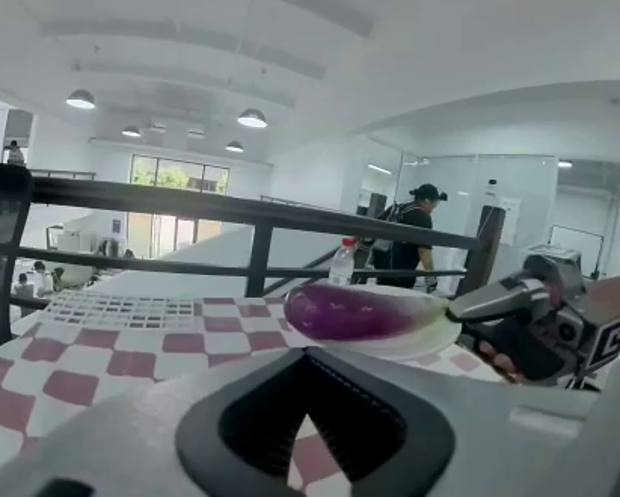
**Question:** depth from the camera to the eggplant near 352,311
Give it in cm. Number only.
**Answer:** 17.0

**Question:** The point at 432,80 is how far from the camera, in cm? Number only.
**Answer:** 193.1

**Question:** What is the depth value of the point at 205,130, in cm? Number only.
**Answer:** 526.4

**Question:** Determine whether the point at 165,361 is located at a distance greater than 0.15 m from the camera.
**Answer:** yes

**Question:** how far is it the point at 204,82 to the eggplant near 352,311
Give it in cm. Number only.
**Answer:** 577.0

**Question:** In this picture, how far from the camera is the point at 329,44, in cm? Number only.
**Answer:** 311.4

